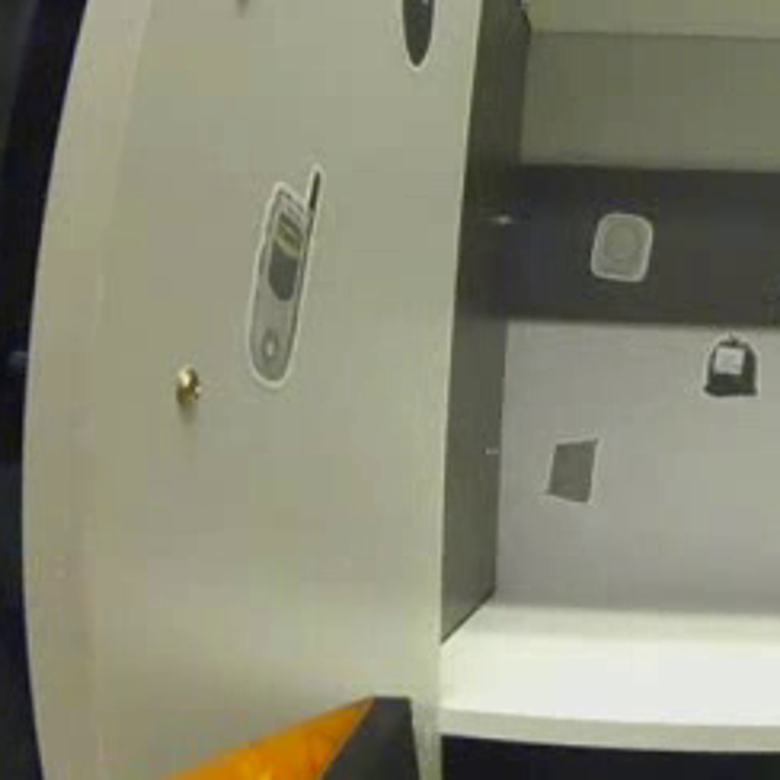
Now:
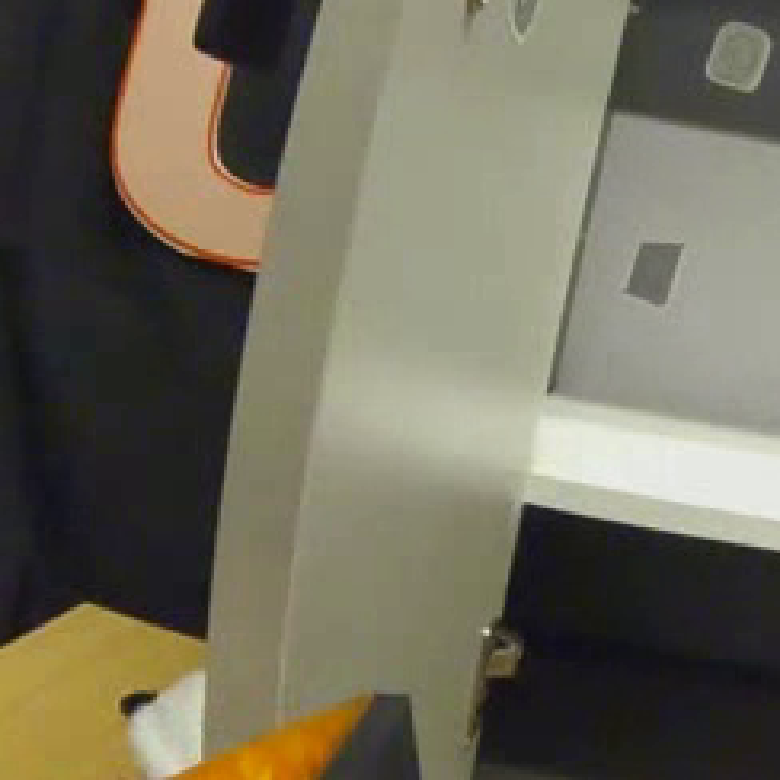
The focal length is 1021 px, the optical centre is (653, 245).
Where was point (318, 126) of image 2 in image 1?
[56, 562]
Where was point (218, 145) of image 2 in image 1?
hidden
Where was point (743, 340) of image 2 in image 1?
[671, 525]
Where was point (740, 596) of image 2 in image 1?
[719, 765]
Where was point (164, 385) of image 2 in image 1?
hidden
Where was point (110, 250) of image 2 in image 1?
hidden
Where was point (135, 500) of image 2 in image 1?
hidden
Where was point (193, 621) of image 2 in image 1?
out of view
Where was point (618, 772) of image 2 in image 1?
out of view
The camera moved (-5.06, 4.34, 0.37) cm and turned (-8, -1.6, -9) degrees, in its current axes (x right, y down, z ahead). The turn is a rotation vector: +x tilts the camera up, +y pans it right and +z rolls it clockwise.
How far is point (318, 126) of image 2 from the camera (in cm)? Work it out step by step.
In image 1: (56, 562)
Lens distortion: too large to triangulate
Depth by eye ~ 14.5 cm
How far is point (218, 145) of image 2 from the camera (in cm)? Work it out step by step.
In image 1: hidden, so can't triangulate
Depth by eye ~ 83.3 cm
